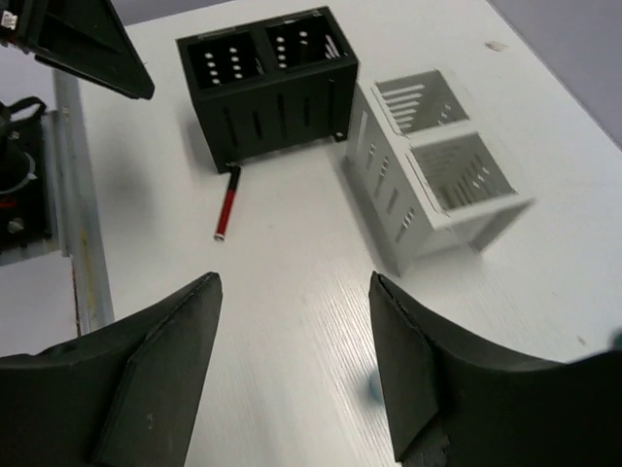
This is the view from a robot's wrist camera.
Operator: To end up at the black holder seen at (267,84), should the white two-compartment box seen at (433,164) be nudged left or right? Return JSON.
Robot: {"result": "left"}
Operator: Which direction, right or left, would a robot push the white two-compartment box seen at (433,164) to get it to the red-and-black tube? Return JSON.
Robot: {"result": "left"}
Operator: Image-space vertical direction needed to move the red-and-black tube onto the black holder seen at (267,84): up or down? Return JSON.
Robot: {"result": "up"}
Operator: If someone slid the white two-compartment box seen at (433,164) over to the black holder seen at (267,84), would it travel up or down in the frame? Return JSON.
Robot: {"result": "up"}
